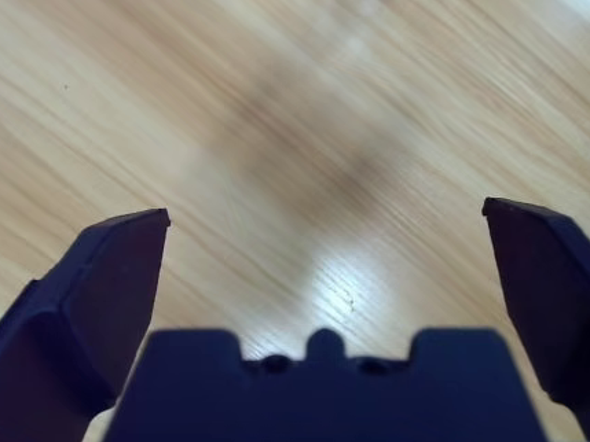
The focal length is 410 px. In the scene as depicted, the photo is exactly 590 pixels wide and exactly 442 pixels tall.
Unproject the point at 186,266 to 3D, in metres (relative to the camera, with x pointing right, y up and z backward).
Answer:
(-0.069, -0.030, -0.266)

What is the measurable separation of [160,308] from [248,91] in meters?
0.150

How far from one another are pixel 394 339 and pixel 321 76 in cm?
17.9

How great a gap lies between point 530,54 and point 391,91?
0.097m

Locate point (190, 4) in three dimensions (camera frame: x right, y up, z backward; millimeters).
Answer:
(-66, 137, -267)

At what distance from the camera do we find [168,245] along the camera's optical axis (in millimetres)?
266

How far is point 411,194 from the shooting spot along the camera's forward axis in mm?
265

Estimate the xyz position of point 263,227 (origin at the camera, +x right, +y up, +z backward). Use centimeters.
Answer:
(-2.0, -0.4, -26.5)

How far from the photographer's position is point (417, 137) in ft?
0.869

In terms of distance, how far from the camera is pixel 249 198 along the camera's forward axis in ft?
0.872

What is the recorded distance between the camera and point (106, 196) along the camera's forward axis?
0.267 m

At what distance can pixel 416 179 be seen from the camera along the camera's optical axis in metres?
0.265

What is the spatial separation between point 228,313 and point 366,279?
3.62 inches

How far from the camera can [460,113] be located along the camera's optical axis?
265 millimetres

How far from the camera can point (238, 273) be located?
265 millimetres

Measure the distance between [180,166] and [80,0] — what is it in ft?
0.397

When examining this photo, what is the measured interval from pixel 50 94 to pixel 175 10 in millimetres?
94

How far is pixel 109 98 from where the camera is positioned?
10.53 inches
